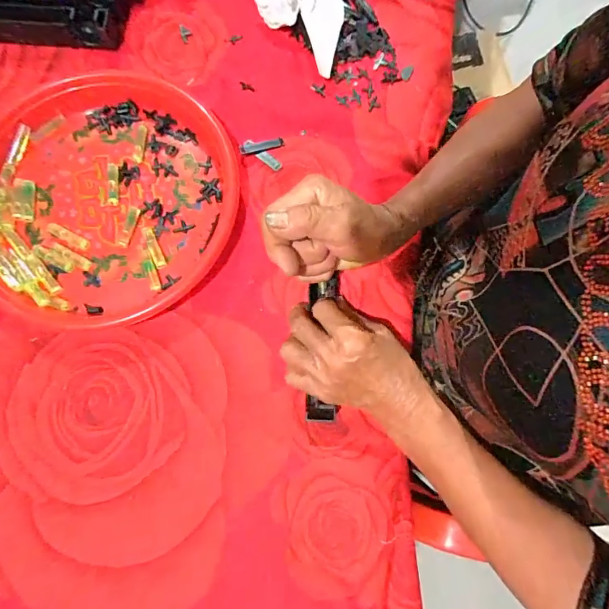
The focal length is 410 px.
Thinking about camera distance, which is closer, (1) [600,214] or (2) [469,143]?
(1) [600,214]

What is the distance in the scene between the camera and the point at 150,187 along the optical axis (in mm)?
399

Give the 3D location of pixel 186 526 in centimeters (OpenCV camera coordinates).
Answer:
(-9.5, 17.8, 33.0)

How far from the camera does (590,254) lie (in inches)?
7.95

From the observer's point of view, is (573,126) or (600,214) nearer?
(600,214)

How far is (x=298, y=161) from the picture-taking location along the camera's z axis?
1.343 ft

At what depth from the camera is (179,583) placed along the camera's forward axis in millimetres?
321

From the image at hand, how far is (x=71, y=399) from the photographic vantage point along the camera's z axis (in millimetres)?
359

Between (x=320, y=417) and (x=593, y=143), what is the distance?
0.831 feet

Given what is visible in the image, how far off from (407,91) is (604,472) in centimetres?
38.6

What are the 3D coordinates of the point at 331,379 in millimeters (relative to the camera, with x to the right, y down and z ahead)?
(21, 57, 310)

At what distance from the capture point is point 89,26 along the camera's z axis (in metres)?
0.436

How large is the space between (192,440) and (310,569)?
13.9cm

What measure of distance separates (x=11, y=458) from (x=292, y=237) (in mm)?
303

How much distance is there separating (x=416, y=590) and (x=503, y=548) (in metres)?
0.089

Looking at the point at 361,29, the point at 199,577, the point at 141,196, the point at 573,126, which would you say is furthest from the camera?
the point at 361,29

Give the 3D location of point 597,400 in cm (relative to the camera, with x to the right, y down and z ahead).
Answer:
(13.3, 4.4, 18.4)

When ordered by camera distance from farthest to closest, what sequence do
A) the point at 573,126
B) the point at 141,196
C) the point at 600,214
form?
the point at 141,196, the point at 573,126, the point at 600,214

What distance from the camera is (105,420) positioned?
352 millimetres

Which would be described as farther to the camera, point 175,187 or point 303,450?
point 175,187

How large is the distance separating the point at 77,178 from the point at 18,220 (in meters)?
0.066

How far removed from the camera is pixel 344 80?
0.429m

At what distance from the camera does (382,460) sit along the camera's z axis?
34.4 cm
